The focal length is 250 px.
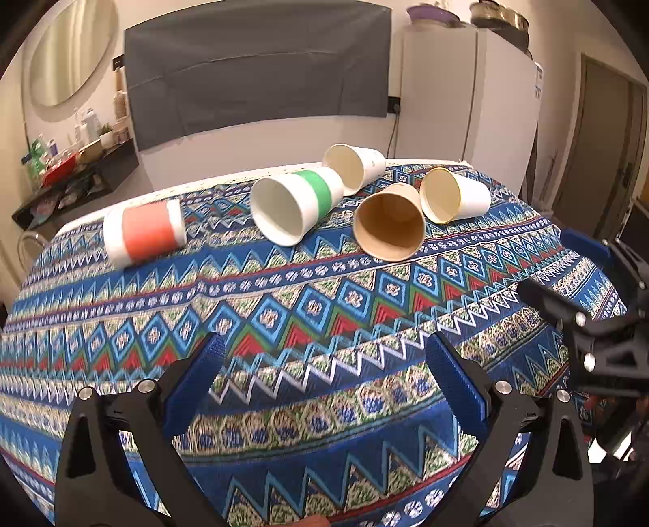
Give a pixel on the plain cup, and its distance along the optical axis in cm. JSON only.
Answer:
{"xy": [454, 194], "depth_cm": 26.7}

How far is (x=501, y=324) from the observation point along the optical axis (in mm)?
181

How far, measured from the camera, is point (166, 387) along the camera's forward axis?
0.07 metres

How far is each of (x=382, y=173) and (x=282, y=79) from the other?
2.585ft

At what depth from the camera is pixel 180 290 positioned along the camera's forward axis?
210 mm

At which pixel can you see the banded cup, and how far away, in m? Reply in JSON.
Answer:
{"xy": [145, 233], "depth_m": 0.210}

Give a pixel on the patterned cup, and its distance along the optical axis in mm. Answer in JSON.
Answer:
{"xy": [353, 167], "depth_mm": 325}

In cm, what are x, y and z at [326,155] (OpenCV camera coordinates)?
(0.4, -15.9, 34.3)

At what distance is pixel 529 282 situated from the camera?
10.9 cm

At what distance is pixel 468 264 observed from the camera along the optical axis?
0.24m

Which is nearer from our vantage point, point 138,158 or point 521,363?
point 521,363

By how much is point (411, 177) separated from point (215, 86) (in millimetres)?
880

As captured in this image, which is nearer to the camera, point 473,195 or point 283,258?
point 283,258

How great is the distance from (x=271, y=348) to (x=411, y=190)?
0.683 ft

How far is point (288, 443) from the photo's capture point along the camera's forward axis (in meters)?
0.12

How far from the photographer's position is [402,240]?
0.26 meters

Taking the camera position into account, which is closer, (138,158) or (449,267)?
(449,267)

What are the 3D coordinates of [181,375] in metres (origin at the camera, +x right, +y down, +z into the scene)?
(-0.051, 0.040, 0.073)

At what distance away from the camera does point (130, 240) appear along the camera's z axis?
0.20 metres

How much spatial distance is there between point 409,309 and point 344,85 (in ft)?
3.54

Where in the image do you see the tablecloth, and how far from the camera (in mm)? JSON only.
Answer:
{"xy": [284, 308], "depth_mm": 199}

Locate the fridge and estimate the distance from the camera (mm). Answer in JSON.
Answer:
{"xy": [466, 92], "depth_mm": 621}

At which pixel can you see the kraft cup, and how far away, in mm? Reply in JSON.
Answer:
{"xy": [388, 228], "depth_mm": 273}
